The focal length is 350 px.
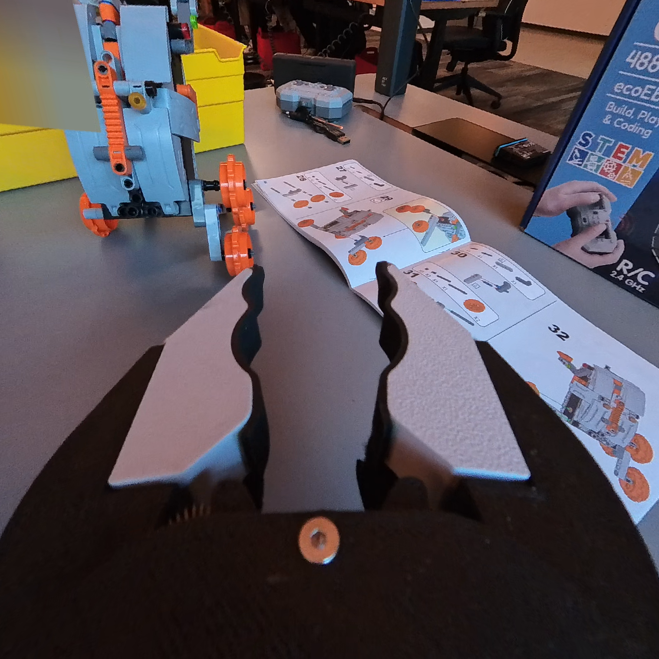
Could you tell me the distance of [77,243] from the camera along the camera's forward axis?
275 mm

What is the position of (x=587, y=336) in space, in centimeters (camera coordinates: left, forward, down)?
(-16.8, 23.2, 0.3)

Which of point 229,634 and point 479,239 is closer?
point 229,634

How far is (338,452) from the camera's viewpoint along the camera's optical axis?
17.9 cm

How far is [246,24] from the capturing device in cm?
323.4

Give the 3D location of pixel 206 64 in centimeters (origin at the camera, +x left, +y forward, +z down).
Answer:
(12.4, 32.6, -26.8)

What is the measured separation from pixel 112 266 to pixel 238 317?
8.40 inches

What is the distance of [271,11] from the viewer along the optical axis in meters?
2.784

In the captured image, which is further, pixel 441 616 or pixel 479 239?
pixel 479 239

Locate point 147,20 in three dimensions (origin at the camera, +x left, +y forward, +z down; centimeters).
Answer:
(9.8, 17.2, -16.7)

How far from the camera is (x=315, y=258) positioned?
0.904ft

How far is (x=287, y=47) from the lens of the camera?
309.6 cm

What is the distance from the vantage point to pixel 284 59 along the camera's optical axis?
49.1 centimetres

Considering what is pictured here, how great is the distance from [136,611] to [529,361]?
0.224 metres

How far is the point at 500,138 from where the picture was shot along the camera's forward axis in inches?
18.12

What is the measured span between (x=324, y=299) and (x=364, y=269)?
3.9 cm

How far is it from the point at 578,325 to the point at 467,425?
216 millimetres

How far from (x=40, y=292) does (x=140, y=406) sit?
23.2 centimetres

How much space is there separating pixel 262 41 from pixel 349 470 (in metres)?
4.040

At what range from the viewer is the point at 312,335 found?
22.5cm
